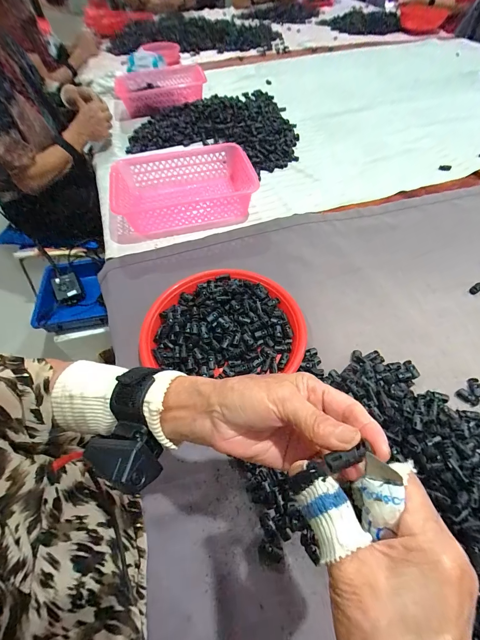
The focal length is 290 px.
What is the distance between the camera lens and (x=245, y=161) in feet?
2.37

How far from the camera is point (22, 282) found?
1750 millimetres

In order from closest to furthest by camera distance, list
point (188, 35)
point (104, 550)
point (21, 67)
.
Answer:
point (104, 550) < point (21, 67) < point (188, 35)

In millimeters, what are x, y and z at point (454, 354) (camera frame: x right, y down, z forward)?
(343, 55, 467)

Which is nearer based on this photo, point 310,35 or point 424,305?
point 424,305

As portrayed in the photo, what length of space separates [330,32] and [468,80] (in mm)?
896

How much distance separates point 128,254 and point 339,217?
0.47 m

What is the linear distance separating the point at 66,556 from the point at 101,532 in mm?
38

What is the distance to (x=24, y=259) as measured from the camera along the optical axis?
0.99 metres

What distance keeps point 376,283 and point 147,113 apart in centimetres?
100.2

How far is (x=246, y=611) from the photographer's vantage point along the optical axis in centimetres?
30.3

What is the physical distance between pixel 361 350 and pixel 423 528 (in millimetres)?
344

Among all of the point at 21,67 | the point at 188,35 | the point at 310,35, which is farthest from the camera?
the point at 310,35

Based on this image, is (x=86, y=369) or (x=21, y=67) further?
(x=21, y=67)

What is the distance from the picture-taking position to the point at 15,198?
0.87 m

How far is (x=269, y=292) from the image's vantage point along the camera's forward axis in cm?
51.5

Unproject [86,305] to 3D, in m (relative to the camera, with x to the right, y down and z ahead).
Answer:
(-0.479, -0.046, 0.915)

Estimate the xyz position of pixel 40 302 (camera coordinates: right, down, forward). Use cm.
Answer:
(-61.2, -5.3, 89.8)

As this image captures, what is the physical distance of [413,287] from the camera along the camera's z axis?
54.6cm

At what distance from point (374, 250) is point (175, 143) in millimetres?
680

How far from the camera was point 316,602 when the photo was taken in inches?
12.03

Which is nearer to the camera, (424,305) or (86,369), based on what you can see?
(86,369)

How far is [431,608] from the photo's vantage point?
12.6cm
